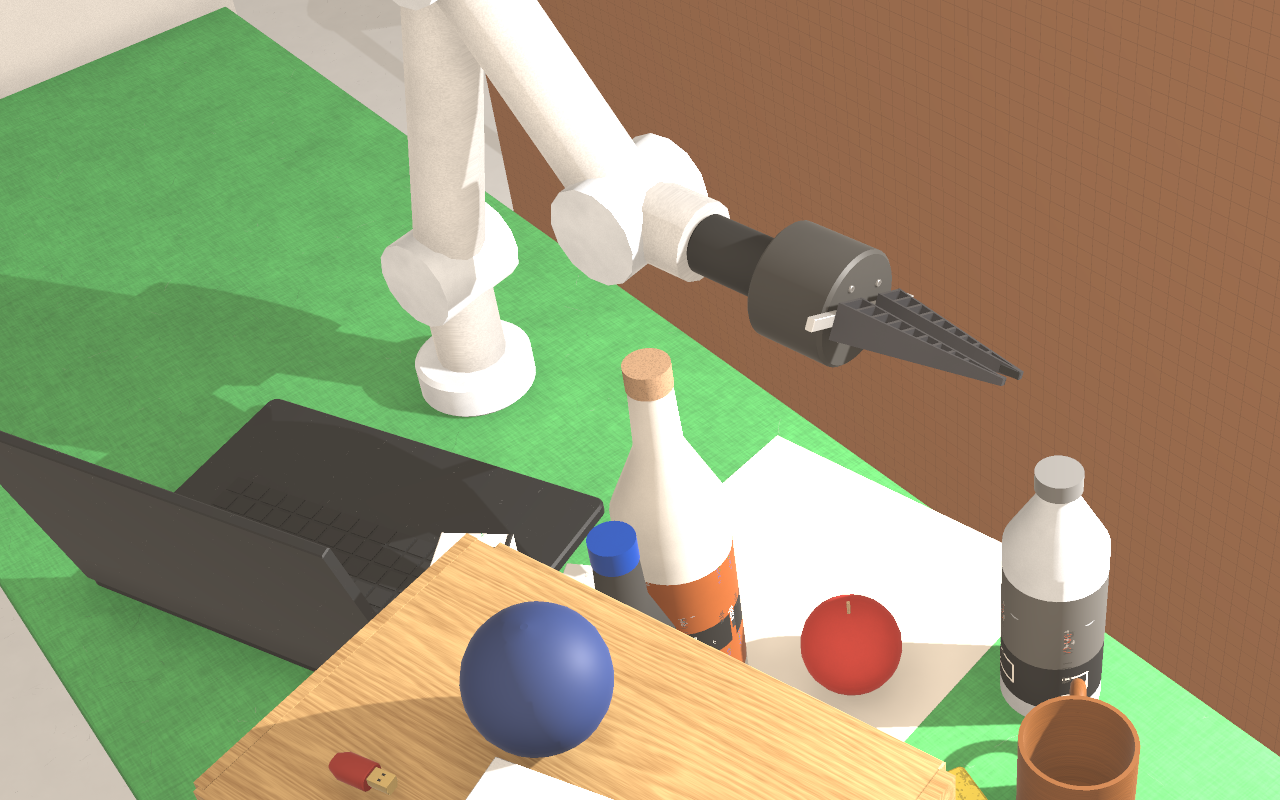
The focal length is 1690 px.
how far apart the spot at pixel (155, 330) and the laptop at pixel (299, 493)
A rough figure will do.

0.3 m

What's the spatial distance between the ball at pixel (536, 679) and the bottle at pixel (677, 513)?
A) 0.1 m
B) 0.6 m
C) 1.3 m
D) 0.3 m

D) 0.3 m

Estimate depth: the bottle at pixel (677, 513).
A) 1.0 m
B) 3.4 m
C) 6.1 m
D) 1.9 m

A) 1.0 m

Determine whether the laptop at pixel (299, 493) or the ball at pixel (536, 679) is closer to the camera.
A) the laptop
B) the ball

B) the ball

